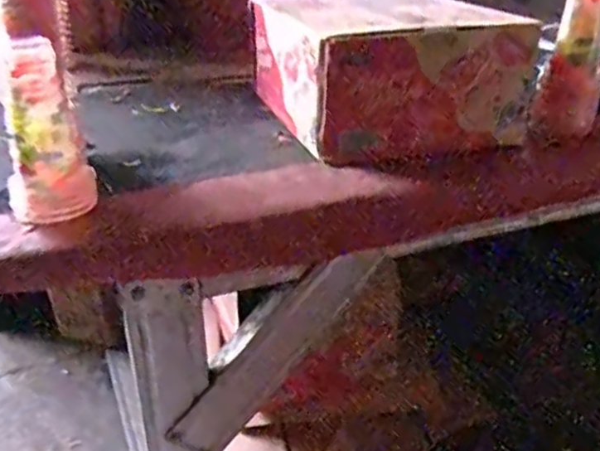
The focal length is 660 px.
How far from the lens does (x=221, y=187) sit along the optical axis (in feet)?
2.072

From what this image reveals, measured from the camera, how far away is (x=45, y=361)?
144.7 cm

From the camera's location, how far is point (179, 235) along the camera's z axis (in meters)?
0.613

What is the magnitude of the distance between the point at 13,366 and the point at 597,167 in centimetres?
124.0

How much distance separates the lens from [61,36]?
64.4 cm

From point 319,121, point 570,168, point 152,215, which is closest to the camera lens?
point 152,215

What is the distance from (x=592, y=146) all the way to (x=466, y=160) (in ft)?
0.524

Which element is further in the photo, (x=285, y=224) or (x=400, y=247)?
(x=400, y=247)

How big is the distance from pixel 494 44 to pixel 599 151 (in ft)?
0.632

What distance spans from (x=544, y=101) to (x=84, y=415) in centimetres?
101.4

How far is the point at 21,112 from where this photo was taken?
0.535m

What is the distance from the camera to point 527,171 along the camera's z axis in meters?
0.760

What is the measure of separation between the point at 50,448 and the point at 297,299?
0.769 m

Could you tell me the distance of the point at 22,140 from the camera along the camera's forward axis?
55.2cm

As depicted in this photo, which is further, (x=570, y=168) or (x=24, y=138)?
(x=570, y=168)

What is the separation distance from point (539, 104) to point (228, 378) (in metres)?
0.459

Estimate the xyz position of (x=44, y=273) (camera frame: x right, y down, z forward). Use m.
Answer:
(-0.215, 0.041, 0.551)

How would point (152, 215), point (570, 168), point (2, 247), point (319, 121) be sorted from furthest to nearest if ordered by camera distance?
point (570, 168)
point (319, 121)
point (152, 215)
point (2, 247)

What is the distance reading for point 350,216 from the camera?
66.2 cm

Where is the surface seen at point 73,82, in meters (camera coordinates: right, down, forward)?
(-0.309, -0.195, 0.904)

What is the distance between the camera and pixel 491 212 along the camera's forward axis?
747mm

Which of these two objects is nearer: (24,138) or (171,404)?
(24,138)

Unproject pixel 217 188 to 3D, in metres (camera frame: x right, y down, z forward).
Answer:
(-0.079, -0.035, 0.629)
